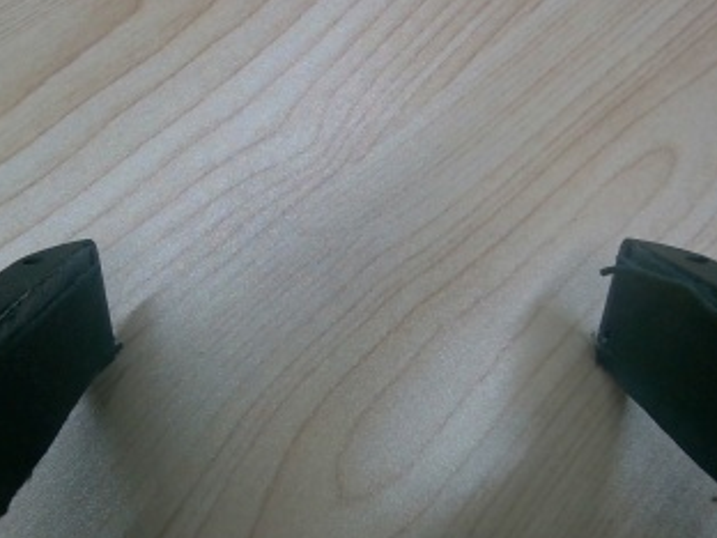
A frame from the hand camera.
Operator: I'd like to know the distance between the point at (40, 109) and the point at (665, 493). Give it in cm.
Robot: 15.1 centimeters
Operator: How far is the point at (665, 493) from me, looking through this camera? Give it in cm.
Robot: 9.2 centimeters
Operator: Check whether the distance from the camera to the point at (297, 288) exceeds 5 centimeters.
Robot: Yes
Operator: Compute the depth of the point at (529, 385) in camera coordinates. Give it in cm.
Robot: 9.7 centimeters
